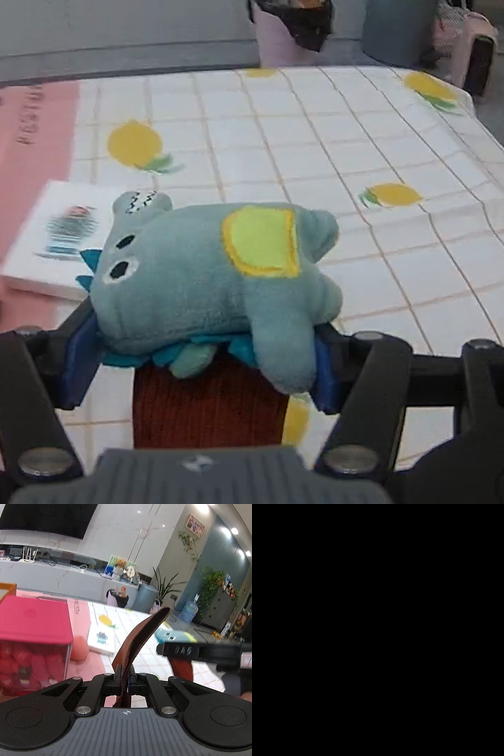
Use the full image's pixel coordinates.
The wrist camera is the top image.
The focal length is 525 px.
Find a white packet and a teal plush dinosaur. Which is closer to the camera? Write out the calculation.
White packet: pixel (63, 240), depth ~ 32.5 cm
Teal plush dinosaur: pixel (209, 275), depth ~ 11.7 cm
Depths: 11.7 < 32.5
Closer: teal plush dinosaur
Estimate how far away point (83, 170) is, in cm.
41.2
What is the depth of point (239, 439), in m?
0.111
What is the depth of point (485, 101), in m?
1.406
